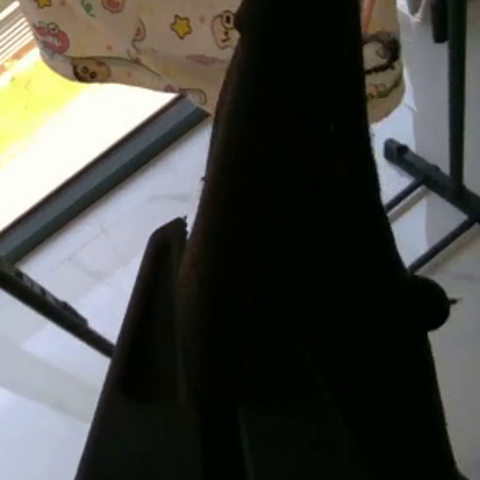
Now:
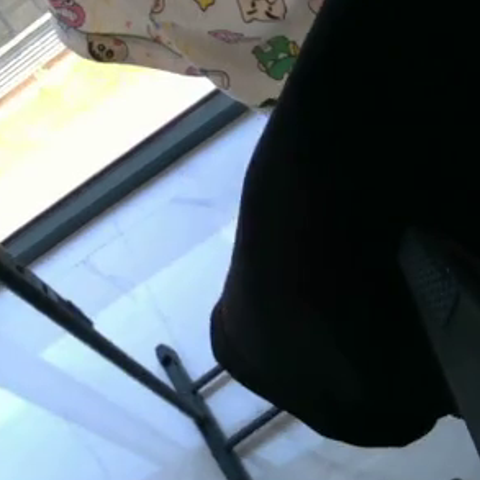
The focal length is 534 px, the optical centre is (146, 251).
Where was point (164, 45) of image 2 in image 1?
[144, 65]
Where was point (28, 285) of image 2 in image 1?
[28, 290]
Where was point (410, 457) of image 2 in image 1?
hidden
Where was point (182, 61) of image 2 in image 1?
[161, 80]
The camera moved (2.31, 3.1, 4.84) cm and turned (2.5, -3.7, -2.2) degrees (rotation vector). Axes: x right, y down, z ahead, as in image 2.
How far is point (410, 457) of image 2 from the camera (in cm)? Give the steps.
In image 1: hidden, so can't triangulate
Depth ~ 94.9 cm
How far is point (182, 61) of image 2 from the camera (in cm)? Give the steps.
In image 1: (161, 80)
Lens distortion: small
Without the rotation = (161, 80) rotated by (-2.5, 3.7, 2.2) degrees = (201, 106)
Disparity in y = 106 - 61 = 45 px
Pixels from centre = 106 - 251 = -145 px
Depth = (focal length * move down - pixels from centre * move ahead) / disparity = (534 * 3.1 - (-145) * 4.84) / 45 = (1655.4 - (-701.8)) / 45 = 2357.2 / 45 = 52.4 cm
